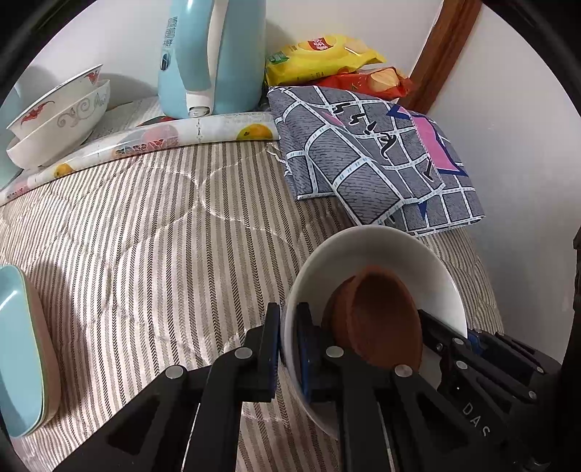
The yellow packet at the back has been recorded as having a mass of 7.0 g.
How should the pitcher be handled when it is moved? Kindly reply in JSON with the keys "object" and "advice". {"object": "pitcher", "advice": "Grasp it firmly by the handle and keep it upright, in case it contains liquid."}
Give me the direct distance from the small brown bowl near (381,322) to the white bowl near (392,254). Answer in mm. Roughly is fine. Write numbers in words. Forty-six millimetres.
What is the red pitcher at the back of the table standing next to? The pitcher is light blue, not red; it stands beside the yellow packet.
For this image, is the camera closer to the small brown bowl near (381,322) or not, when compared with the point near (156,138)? Yep.
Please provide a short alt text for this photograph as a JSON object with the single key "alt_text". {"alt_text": "A black gripper reaches towards a white bowl holding a brown cup or bowl on a striped cloth, with a folded cloth, packets and a pitcher behind."}
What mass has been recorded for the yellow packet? 7.0 g
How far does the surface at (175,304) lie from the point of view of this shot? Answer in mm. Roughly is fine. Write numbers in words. One hundred forty millimetres.
